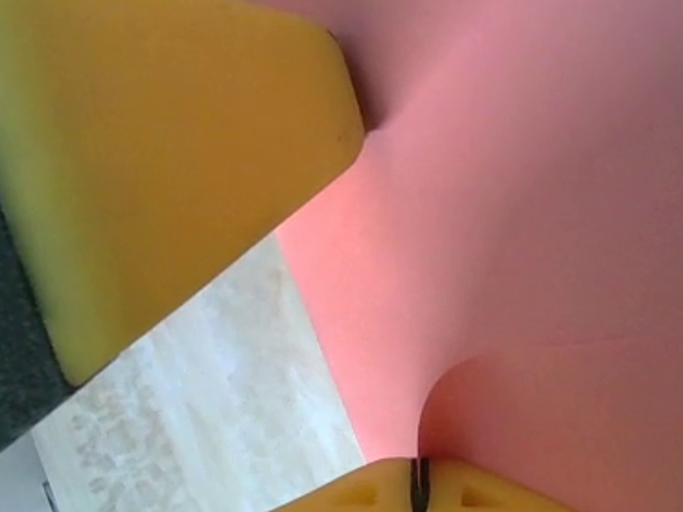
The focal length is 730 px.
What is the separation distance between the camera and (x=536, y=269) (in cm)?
6.9

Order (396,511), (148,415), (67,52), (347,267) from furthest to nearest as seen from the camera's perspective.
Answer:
(148,415) → (347,267) → (396,511) → (67,52)

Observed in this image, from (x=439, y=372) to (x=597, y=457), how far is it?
0.023 meters

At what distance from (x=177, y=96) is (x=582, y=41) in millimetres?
34

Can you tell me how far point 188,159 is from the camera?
6.2 centimetres

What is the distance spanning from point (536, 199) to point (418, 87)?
18 mm

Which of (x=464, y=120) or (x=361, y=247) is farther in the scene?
(x=361, y=247)

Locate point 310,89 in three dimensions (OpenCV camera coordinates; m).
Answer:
(-0.003, -0.017, 0.073)

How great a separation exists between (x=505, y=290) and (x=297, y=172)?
2.4 cm

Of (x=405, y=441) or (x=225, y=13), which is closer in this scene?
(x=225, y=13)

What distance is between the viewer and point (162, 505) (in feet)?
0.824

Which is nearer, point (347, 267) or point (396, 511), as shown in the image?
point (396, 511)

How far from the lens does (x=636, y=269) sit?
5.9cm

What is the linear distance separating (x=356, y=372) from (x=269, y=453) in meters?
0.050

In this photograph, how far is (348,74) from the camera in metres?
0.079

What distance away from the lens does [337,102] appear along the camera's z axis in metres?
0.076

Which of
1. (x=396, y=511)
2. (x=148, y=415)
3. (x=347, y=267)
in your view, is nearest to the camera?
(x=396, y=511)

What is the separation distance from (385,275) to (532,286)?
2.5cm

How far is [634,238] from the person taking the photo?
58 mm

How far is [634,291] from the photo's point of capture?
0.196 feet

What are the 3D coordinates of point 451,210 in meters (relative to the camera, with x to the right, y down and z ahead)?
(0.012, -0.005, 0.076)

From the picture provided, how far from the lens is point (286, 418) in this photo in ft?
0.444

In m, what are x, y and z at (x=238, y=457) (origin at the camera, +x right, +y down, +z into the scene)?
(-0.022, 0.045, 0.166)
